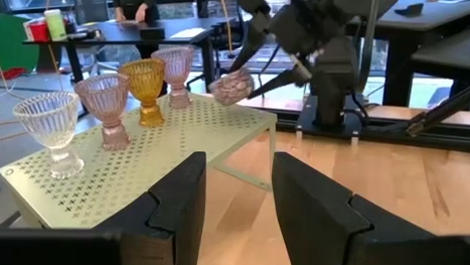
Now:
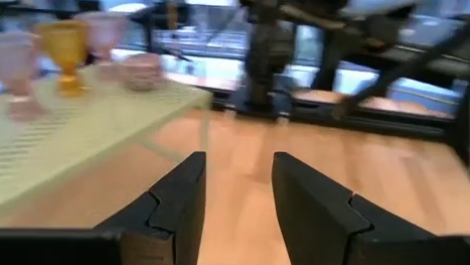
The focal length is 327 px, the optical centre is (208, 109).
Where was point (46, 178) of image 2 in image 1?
hidden
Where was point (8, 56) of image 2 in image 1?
[103, 96]
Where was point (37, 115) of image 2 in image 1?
[126, 144]
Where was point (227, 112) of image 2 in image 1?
[297, 133]
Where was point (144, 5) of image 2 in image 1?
[203, 29]
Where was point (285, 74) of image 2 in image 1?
[356, 90]
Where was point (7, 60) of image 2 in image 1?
[103, 99]
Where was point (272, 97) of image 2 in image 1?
[343, 116]
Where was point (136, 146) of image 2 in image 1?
[208, 169]
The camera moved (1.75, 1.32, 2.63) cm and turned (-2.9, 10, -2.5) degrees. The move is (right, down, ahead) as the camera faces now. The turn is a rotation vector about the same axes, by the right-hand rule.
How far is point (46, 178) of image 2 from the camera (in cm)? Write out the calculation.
Match in image 1: hidden, so can't triangulate
Depth by eye ~ 28.6 cm
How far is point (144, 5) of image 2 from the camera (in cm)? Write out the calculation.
Match in image 1: (203, 29)
Lens distortion: small
Without the rotation = (203, 29) rotated by (2.9, -10, 2.5) degrees = (149, 8)
Shift in x = 149 - 144 = 5 px, too small to triangulate
Depth by eye ~ 209.7 cm
